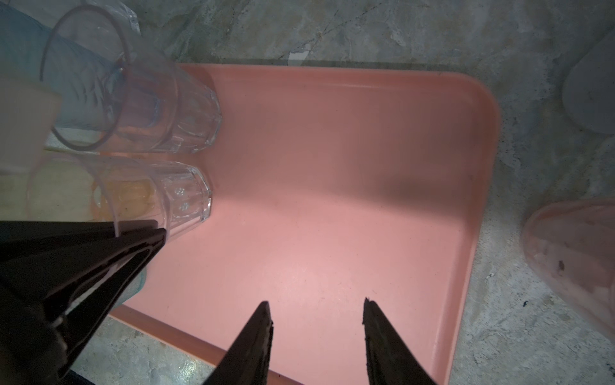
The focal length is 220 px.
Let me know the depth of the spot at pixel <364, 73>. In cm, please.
17.5
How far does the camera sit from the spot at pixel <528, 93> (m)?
0.152
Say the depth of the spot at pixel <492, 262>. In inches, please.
6.3
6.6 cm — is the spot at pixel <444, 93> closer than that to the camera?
no
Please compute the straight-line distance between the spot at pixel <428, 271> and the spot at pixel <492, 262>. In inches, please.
1.8
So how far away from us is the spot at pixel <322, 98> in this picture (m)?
0.188
